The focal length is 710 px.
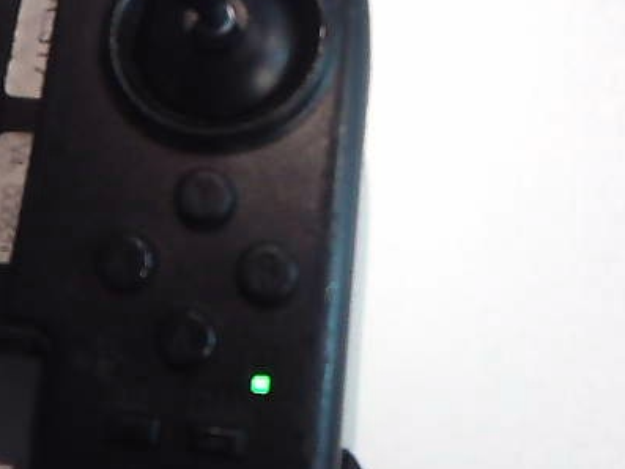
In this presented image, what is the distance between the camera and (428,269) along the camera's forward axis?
135 millimetres

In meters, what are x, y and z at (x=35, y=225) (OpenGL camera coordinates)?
(-0.039, 0.001, -0.098)

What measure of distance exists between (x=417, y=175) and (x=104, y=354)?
0.228 feet

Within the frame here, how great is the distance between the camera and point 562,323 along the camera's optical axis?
5.27 inches

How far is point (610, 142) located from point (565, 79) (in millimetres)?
14

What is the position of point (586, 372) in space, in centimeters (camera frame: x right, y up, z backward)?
(4.8, -2.4, -13.3)

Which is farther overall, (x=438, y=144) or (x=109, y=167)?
(x=438, y=144)

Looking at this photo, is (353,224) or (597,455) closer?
(353,224)

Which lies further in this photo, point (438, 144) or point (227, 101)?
point (438, 144)

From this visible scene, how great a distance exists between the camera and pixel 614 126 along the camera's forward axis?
0.446 ft

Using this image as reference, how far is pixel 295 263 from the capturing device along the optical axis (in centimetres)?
9.4

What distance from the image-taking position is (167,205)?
9.6 cm

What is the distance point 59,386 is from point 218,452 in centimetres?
2.3

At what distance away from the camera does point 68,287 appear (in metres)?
0.095

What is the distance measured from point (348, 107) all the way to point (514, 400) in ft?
0.216

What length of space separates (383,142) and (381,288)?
2.8cm

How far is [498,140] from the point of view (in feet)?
0.448

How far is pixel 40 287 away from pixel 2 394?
5.3cm

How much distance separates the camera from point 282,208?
3.77 inches

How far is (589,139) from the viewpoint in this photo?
0.136 metres

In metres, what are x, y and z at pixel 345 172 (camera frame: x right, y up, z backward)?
(0.005, 0.009, -0.098)
